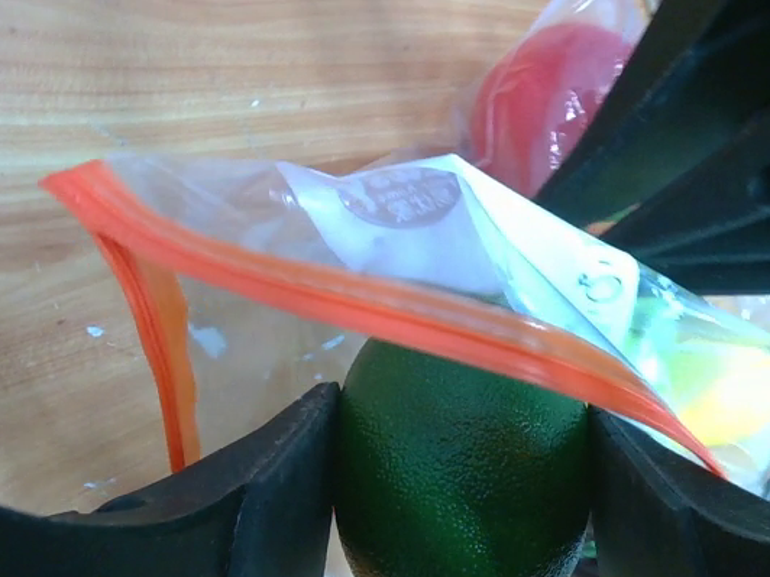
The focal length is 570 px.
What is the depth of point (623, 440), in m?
0.11
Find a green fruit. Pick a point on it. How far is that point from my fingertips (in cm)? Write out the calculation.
Where the fingertips would meet: pixel (466, 408), depth ~ 14.9 cm
Green fruit: pixel (462, 462), depth ~ 10.8 cm
Forward = object depth - fingertip depth = 10.8 - 14.9 = -4.1 cm
Right of the fingertips ~ -0.1 cm
Down from the fingertips ~ 0.5 cm
Distance = sqrt(forward**2 + right**2 + down**2) = sqrt((-4.1)**2 + (-0.1)**2 + 0.5**2) = 4.1 cm
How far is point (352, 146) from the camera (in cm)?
20.9
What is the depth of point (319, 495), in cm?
11.7
